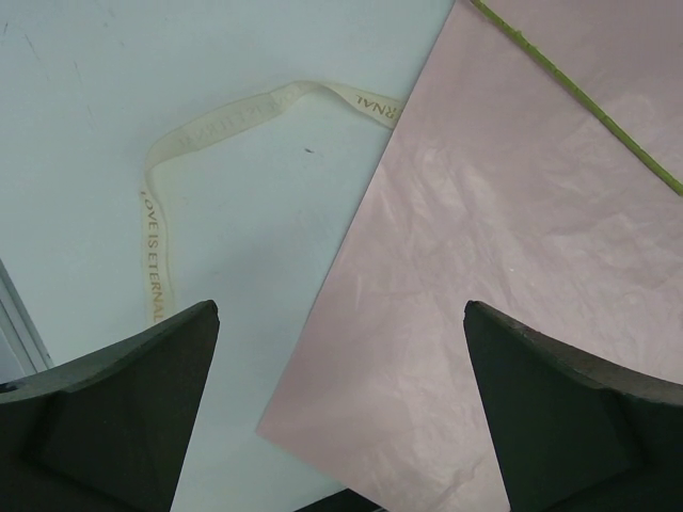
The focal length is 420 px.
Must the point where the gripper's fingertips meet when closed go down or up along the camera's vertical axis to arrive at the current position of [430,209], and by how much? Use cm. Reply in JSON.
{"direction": "up", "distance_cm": 5.9}

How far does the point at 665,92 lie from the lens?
1.025 feet

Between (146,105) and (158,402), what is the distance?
31.7cm

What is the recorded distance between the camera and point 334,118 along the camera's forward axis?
0.34 metres

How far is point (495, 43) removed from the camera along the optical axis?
32.0cm

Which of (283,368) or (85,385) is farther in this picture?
(283,368)

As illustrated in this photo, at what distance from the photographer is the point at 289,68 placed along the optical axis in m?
0.34

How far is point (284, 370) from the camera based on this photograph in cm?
35.0

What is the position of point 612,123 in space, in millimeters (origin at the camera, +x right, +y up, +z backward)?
(205, 107, -317)

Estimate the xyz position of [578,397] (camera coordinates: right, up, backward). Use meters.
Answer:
(0.043, -0.025, -0.077)

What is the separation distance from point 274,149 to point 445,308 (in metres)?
0.19

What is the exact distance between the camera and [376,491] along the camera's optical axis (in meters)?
0.35

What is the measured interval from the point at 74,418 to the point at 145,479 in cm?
3.4

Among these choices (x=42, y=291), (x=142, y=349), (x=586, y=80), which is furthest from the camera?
(x=42, y=291)

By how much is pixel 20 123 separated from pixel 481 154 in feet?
1.27

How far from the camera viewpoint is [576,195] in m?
0.32

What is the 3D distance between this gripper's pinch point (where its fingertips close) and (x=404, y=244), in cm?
19.5

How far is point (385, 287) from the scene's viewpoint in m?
0.34

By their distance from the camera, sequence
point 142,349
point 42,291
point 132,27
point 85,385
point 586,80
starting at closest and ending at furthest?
point 85,385 → point 142,349 → point 586,80 → point 132,27 → point 42,291

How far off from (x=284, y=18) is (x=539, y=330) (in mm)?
321

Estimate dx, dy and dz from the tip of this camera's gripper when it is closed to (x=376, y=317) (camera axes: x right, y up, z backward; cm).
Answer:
(2.8, -2.7, -19.1)

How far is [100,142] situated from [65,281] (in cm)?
12.4

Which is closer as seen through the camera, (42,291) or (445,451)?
(445,451)

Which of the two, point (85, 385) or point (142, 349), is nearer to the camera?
point (85, 385)

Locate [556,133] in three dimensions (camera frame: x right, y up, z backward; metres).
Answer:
(0.164, 0.100, -0.321)

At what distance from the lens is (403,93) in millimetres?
329

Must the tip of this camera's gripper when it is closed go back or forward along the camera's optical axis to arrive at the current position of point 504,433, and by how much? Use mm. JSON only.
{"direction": "back", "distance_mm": 36}
